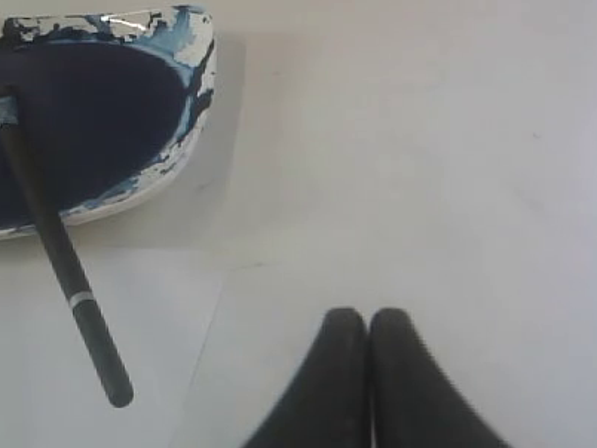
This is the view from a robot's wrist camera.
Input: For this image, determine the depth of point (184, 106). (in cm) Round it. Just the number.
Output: 46
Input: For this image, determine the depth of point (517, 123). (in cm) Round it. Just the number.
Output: 43
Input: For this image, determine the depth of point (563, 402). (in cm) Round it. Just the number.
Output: 28
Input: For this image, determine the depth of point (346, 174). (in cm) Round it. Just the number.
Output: 41
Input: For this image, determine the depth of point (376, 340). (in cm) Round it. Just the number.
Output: 11
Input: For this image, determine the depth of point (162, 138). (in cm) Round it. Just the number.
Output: 43
